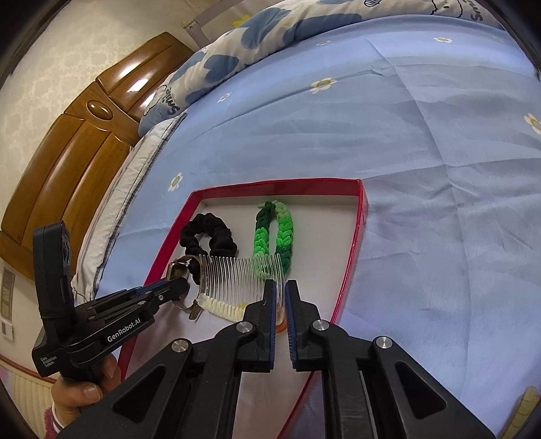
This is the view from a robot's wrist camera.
checking depth order, pixel (283, 87) or pixel (328, 214) nearer the camera?
pixel (328, 214)

Depth check: is pixel (288, 194) in front of pixel (215, 349) from the camera's point of view? Reply YES or NO.
NO

Give the depth of pixel (420, 179) relative to the camera. A rough figure will do.
13 centimeters

What is the distance between the camera and pixel (386, 349)? A rough figure will do.
6 centimeters

